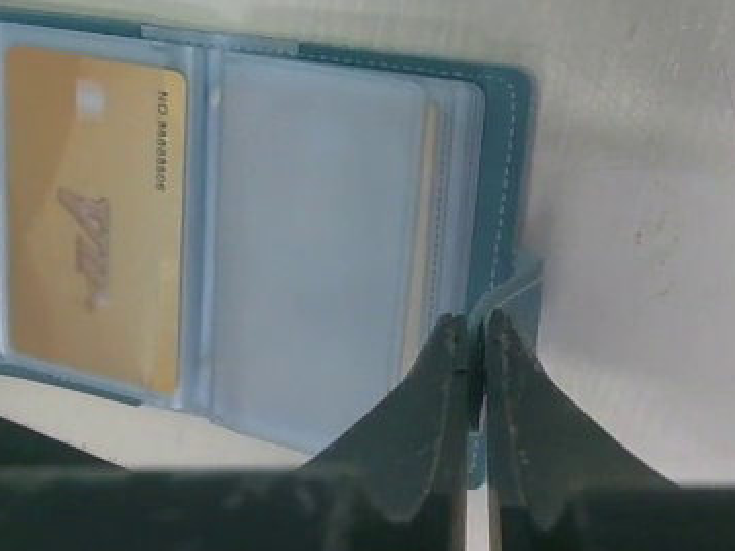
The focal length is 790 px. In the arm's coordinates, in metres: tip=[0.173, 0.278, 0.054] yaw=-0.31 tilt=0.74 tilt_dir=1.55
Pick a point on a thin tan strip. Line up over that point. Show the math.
Thin tan strip: pixel (426, 197)
Going straight down, the gripper lands at: (516, 272)
Gap right in the picture ≈ -0.022 m
Gap up in the picture ≈ 0.017 m
Picture right, in the arm's axes = (cos(yaw), sin(yaw)) = (cos(-0.31), sin(-0.31)) = (0.952, -0.305)
Picture up, in the arm's axes = (-sin(yaw), cos(yaw)) = (0.305, 0.952)
Move = gap right × picture right + gap up × picture up = -0.022 × (0.952, -0.305) + 0.017 × (0.305, 0.952) = (-0.016, 0.023) m
New position = tip + move = (0.173, 0.278) + (-0.016, 0.023) = (0.157, 0.301) m
Distance to move = √((-0.016)² + 0.023²) = 0.028 m
Lined up to begin with (within 0.02 m)? 0.028 ≥ 0.02, so no
